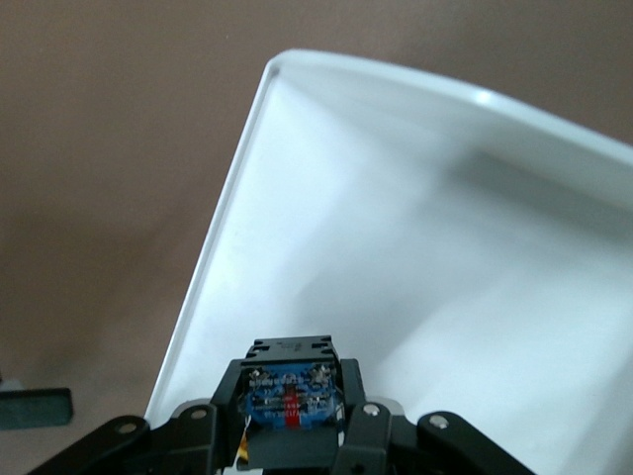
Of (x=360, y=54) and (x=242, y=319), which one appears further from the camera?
(x=360, y=54)

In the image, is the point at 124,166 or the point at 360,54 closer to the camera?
the point at 360,54

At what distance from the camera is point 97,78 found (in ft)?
1.026

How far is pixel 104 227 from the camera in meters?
0.334

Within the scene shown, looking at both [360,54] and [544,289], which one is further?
[360,54]

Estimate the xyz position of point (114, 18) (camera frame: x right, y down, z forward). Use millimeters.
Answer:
(-164, -177, 304)

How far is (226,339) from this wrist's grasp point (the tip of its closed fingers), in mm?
57

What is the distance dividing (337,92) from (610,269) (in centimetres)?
18.2

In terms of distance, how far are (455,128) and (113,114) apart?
0.926ft

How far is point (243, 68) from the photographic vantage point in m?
0.310

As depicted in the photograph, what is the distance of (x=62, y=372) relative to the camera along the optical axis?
36.0cm

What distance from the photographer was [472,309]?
0.216 meters

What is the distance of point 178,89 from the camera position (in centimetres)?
31.3

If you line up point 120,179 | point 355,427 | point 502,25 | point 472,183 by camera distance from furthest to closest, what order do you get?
1. point 120,179
2. point 502,25
3. point 472,183
4. point 355,427

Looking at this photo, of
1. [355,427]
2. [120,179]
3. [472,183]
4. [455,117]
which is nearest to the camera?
[355,427]

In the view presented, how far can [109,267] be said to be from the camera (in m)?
0.340

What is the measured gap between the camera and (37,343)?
357 mm

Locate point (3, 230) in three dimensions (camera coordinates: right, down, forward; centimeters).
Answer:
(-28.2, -0.8, 33.9)

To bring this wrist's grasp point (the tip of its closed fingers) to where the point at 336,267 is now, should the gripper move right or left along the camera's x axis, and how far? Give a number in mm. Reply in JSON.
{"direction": "right", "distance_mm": 20}

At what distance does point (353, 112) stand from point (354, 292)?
93 millimetres

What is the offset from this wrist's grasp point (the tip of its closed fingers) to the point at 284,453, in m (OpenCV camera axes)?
(-0.001, 0.011, -0.039)

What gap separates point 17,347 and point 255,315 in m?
0.300

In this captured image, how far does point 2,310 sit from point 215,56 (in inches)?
11.92

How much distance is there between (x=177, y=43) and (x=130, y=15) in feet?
0.138

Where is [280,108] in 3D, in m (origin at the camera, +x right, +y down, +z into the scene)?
(-0.017, -0.059, 0.172)

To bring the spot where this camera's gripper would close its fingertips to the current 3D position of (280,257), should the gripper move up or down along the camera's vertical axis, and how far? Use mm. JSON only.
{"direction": "up", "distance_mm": 50}

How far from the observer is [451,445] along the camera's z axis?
9.8 cm
